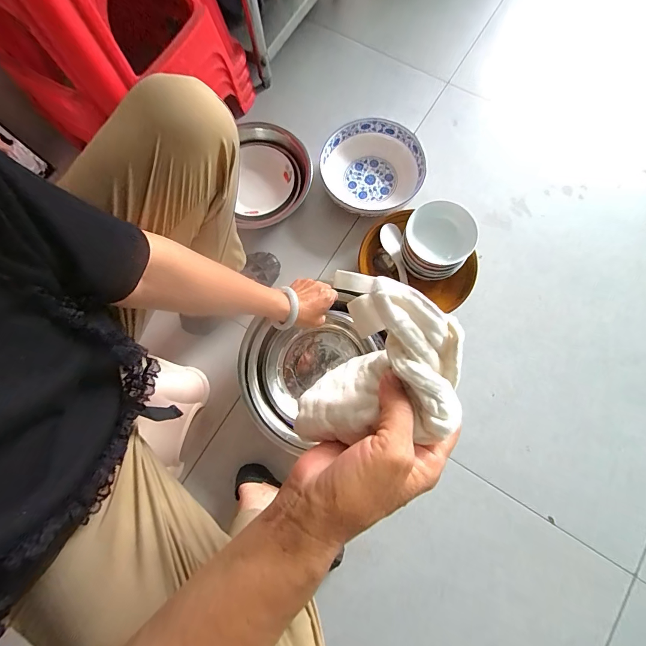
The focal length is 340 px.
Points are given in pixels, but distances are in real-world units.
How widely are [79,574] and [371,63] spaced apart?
1.19 meters

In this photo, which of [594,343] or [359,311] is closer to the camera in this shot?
[359,311]

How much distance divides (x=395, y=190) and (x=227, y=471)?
727 millimetres

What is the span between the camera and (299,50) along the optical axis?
96.6 cm

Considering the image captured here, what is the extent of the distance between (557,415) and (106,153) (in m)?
0.87

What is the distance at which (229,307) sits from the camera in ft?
1.57

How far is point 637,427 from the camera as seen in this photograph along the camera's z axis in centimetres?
67.7

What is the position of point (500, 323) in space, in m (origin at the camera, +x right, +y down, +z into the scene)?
(0.389, 0.001, 0.754)

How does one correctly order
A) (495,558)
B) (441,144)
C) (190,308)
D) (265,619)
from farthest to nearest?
1. (441,144)
2. (495,558)
3. (190,308)
4. (265,619)

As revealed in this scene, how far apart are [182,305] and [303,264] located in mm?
406

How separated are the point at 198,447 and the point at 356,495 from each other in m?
0.61

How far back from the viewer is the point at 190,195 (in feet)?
1.34

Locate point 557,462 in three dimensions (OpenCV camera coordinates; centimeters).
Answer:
(46.3, 27.7, 68.1)

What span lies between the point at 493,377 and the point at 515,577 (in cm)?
36.1

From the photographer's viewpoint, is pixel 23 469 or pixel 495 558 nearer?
pixel 23 469

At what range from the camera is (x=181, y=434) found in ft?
2.38

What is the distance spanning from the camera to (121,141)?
37.6 cm

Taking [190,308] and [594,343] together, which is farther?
[594,343]

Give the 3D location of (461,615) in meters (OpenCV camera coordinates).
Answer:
(0.252, 0.530, 0.625)

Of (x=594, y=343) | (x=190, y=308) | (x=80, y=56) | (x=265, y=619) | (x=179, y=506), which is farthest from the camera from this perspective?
(x=594, y=343)

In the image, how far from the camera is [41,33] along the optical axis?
52.7 cm

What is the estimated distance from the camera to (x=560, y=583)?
2.047 feet

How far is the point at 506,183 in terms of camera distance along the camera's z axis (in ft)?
2.73
